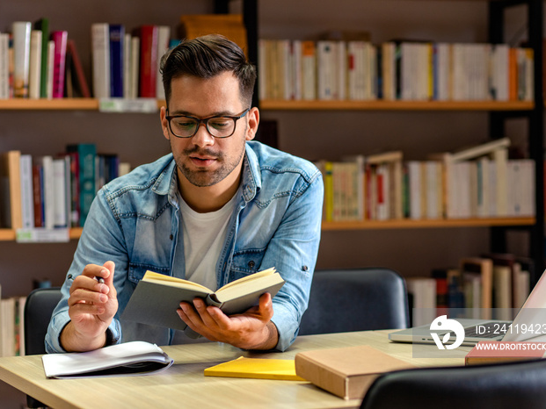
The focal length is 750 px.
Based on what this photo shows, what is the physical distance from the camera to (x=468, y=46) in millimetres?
3060

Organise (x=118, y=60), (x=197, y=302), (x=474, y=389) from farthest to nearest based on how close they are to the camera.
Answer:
(x=118, y=60) → (x=197, y=302) → (x=474, y=389)

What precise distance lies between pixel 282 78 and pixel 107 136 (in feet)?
2.39

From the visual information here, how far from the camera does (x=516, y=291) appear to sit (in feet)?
10.1

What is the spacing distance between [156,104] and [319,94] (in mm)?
640

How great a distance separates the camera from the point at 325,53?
2894mm

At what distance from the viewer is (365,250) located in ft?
10.7

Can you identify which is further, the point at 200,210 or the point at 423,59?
the point at 423,59

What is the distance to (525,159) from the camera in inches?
124

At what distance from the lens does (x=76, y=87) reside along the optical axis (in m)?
2.67

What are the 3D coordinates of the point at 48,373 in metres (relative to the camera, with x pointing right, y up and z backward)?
(-0.37, -0.28, -1.22)

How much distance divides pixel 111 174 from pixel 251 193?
114 cm

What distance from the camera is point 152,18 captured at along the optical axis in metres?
2.96

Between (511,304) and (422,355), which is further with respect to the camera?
(511,304)

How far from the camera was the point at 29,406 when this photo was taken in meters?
1.57

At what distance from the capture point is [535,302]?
1207 mm

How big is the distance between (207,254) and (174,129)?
0.31 metres

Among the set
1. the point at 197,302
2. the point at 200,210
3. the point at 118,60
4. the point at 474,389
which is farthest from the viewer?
the point at 118,60

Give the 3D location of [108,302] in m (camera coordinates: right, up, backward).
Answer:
(-0.29, -0.17, -1.30)

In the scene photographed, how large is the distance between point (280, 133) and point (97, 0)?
90 centimetres

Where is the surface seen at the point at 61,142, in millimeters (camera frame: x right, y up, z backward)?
(-815, 239, -2879)

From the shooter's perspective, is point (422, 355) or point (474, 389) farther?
point (422, 355)

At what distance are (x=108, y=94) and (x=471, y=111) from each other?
1.64 metres
